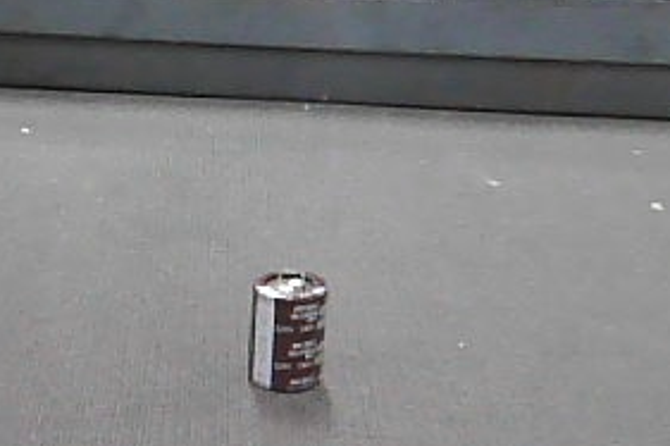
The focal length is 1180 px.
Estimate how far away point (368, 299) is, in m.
0.574
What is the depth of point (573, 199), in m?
0.719
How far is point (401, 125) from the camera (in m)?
0.869
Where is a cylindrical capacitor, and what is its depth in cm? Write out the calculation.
Location: (287, 332)
Opposite edges: (283, 393), (291, 273)
Span in the image = sqrt((291 - 283)**2 + (393 - 273)**2) = 120 px
Real span ~ 4.9 cm
Depth = focal length * real span / span in the image = 1180 * 4.9 / 120 = 48.2 cm
